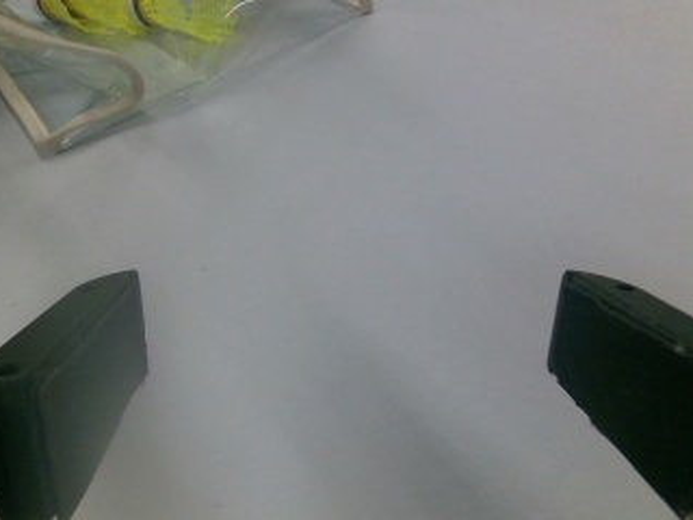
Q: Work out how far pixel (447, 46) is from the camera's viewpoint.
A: About 30.7 cm
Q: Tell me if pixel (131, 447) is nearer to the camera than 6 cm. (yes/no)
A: No
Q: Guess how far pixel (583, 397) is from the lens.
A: About 9.1 cm
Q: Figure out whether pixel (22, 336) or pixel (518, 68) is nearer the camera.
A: Pixel (22, 336)
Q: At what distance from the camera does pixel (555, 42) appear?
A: About 29.9 cm
